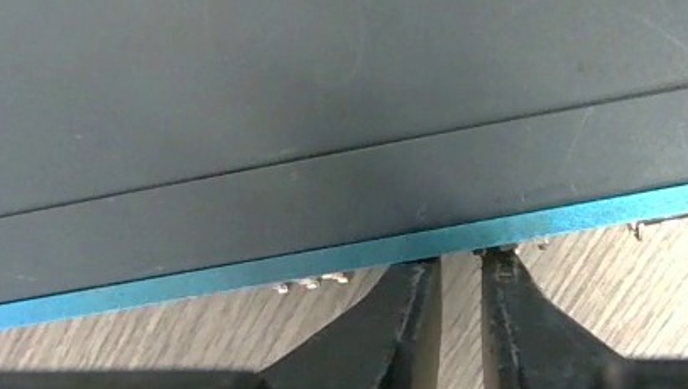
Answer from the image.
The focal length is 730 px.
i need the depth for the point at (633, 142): Depth: 113 millimetres.
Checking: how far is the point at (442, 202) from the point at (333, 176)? It comes to 19 millimetres.
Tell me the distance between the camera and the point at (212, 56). About 127 millimetres.
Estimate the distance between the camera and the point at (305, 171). I'd estimate 127 millimetres.
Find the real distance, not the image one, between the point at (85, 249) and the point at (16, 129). Estimated: 24 millimetres.
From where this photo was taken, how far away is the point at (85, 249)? It's roughly 139 millimetres from the lens.
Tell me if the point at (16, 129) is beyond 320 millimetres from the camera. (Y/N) N
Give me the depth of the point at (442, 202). The point at (442, 202) sits about 123 millimetres away.
